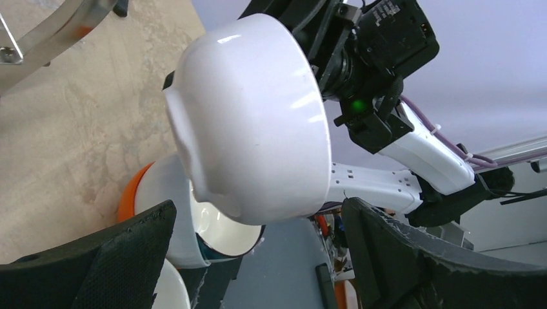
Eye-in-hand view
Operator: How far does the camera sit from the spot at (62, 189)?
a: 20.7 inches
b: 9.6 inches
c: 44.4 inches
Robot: b
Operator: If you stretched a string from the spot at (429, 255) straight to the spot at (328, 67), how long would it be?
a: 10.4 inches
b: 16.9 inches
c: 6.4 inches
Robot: c
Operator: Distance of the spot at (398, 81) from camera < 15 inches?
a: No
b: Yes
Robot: b
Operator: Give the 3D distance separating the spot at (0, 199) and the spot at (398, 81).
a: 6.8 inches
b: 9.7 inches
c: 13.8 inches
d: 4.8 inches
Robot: c
